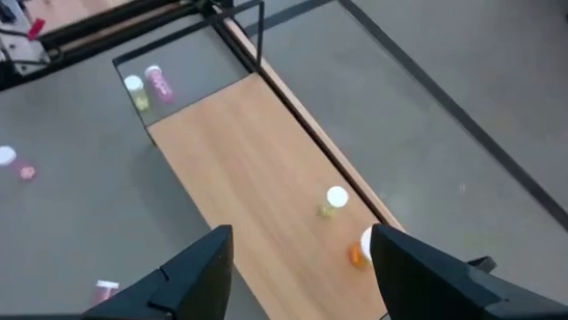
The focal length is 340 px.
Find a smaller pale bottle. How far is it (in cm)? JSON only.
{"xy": [133, 82], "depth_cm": 51.5}
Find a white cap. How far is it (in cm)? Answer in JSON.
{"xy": [336, 193], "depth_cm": 41.4}
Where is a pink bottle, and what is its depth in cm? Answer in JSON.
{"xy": [154, 73], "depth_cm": 57.5}
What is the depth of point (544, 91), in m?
1.68
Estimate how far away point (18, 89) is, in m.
0.56
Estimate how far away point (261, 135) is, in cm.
50.6
